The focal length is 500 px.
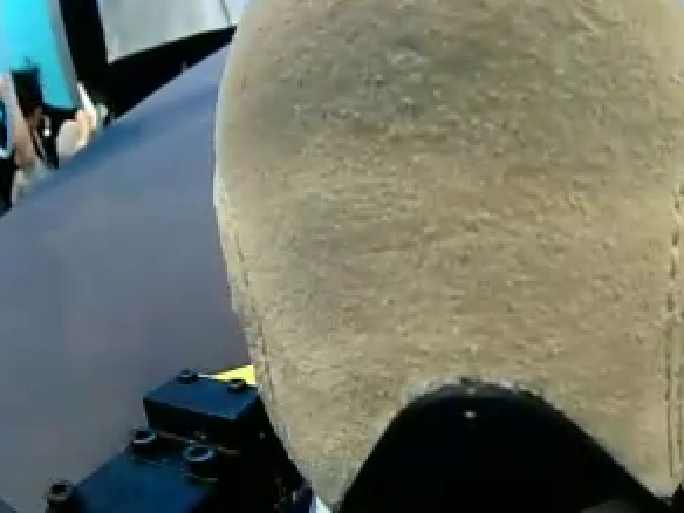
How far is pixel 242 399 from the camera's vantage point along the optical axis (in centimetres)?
9.0

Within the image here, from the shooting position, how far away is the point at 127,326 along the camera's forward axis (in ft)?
0.667

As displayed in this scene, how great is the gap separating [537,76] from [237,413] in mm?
72

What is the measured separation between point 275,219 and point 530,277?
1.27 inches

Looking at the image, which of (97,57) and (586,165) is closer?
(586,165)

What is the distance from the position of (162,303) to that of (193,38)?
1.002 meters

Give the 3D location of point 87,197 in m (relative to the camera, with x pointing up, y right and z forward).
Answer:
(0.033, -0.198, 0.340)

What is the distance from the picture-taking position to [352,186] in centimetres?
5.7

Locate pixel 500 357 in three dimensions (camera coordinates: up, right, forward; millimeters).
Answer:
(-12, 18, 55)

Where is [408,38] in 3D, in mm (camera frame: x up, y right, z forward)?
(24, 6, 50)

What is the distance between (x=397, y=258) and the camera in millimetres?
57

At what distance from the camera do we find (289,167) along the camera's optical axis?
61mm

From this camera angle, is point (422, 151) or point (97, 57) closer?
point (422, 151)

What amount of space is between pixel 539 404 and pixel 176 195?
0.285 metres

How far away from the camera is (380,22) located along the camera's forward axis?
5.1 centimetres

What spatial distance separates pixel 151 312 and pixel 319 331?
0.551 feet

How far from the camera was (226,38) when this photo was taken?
3.557 ft

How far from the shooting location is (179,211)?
0.919 feet

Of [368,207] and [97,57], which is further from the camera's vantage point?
[97,57]

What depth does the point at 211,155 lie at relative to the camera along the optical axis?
0.344 m

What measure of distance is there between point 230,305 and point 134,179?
0.647 ft
